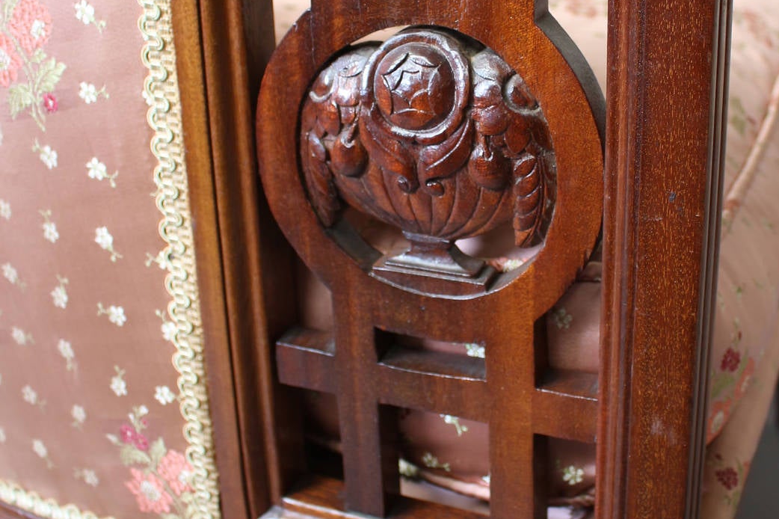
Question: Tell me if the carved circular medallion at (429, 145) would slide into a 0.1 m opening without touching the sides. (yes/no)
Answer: No.

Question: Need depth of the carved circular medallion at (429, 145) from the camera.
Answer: Approximately 76.4 cm.

